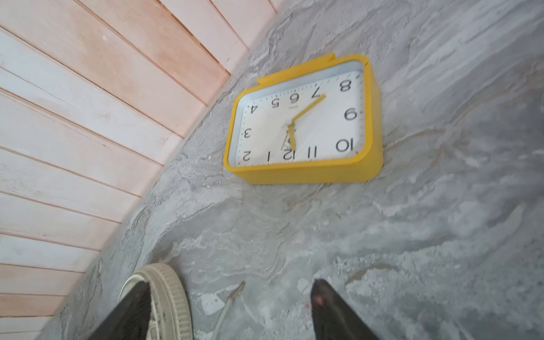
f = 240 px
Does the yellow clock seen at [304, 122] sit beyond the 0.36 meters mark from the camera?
No
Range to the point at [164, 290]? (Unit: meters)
0.250 meters
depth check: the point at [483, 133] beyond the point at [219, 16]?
No
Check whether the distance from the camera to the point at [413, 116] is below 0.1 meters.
No
